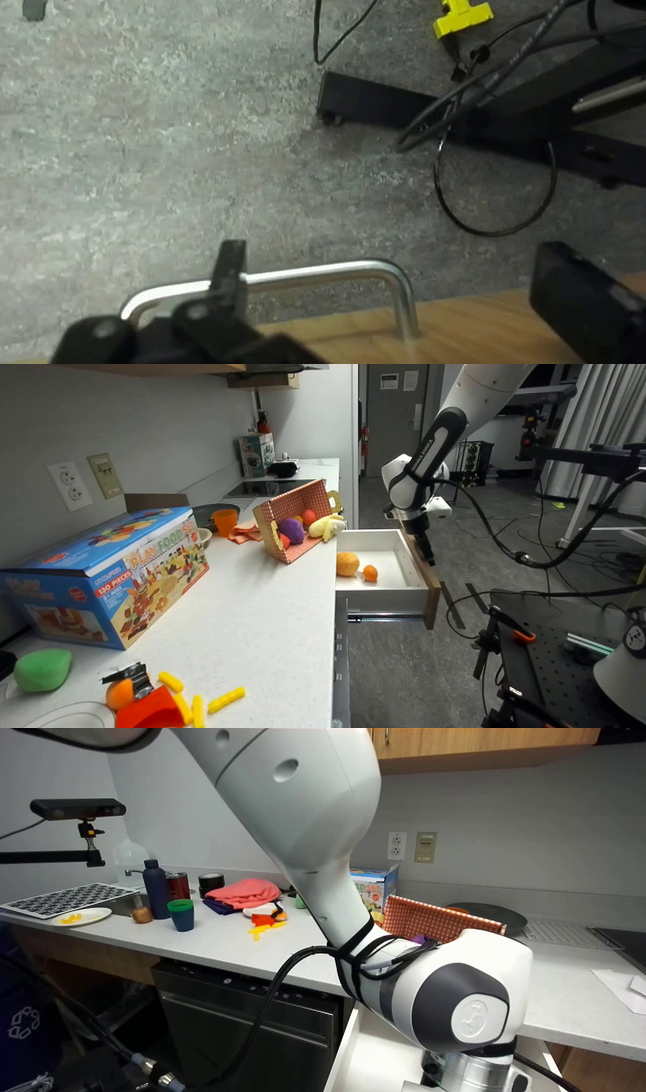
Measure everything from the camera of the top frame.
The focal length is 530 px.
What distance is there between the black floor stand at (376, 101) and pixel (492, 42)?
26.0 centimeters
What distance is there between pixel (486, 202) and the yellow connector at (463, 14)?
34.3 centimeters
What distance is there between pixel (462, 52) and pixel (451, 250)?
36.8 centimeters
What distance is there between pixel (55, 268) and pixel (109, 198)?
14.6 centimeters
